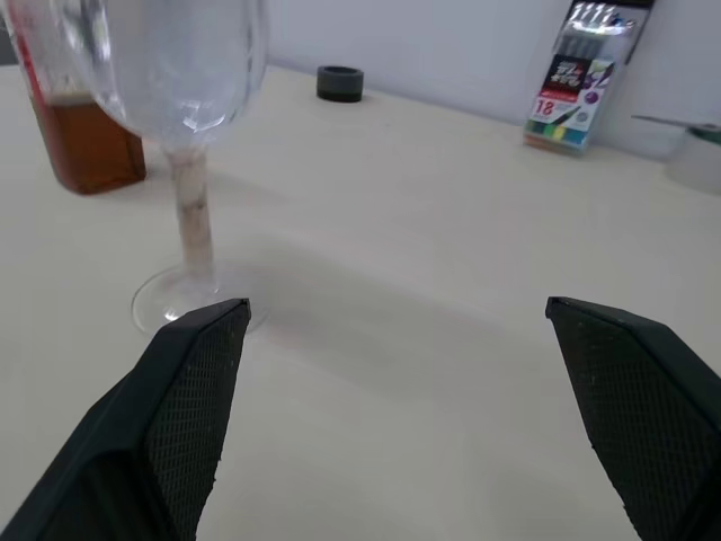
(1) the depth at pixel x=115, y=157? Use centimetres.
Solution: 30.9
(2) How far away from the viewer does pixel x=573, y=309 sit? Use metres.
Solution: 0.091
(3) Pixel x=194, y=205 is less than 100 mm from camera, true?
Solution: No.
